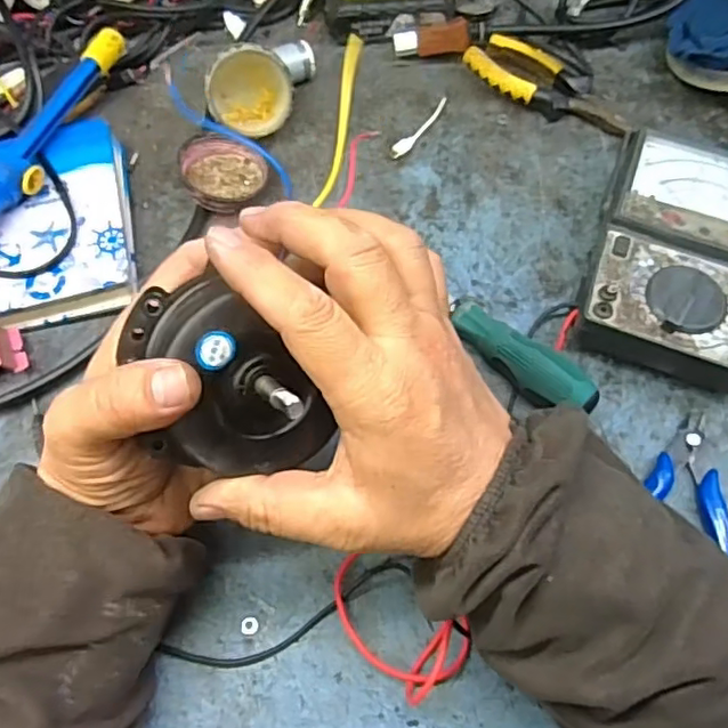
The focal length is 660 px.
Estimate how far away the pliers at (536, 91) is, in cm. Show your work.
Opposite edges: (469, 46), (630, 132)
Actual span parallel to the image plane ≈ 14.4 cm
Span in the image = √((630 − 469)² + (132 − 46)²) = 183 px
Depth = focal length × actual span ÷ span in the image = 660 × 14.4 ÷ 183 = 51.9 cm
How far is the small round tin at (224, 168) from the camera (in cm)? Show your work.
Opposite edges: (180, 173), (270, 173)
Actual span parallel to the image plane ≈ 6.6 cm
Span in the image = 270 − 180 = 90 px
Depth = focal length × actual span ÷ span in the image = 660 × 6.6 ÷ 90 = 48.4 cm
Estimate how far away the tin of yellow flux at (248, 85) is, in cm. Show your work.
Opposite edges: (251, 44), (251, 138)
Actual span parallel to the image plane ≈ 7.0 cm
Span in the image = 138 − 44 = 94 px
Depth = focal length × actual span ÷ span in the image = 660 × 7.0 ÷ 94 = 49.1 cm
